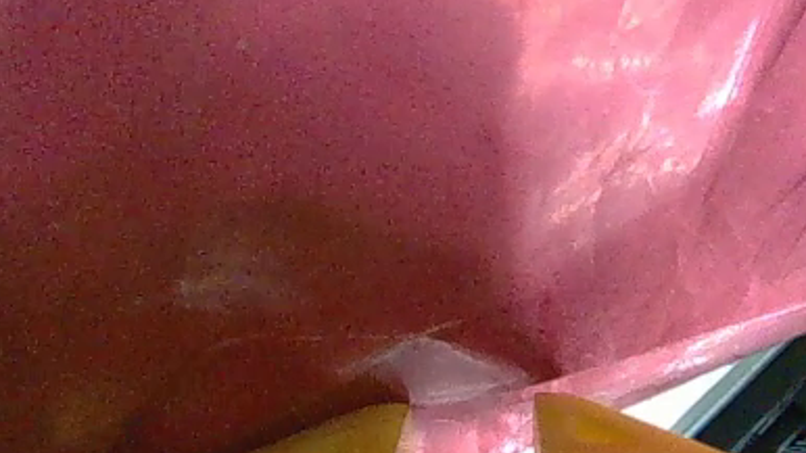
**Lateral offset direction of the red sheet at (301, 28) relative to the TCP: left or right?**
left

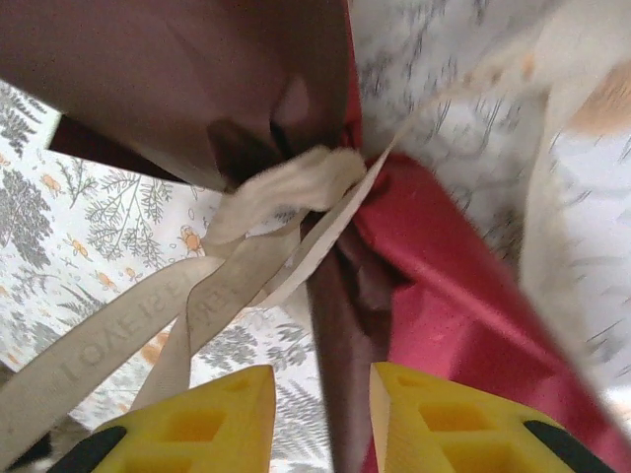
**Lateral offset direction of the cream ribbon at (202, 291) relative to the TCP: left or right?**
left

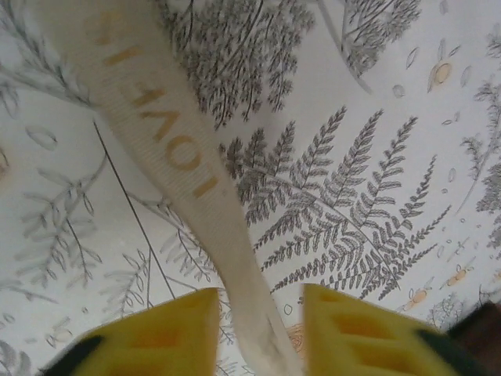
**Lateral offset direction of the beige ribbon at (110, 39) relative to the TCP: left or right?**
left

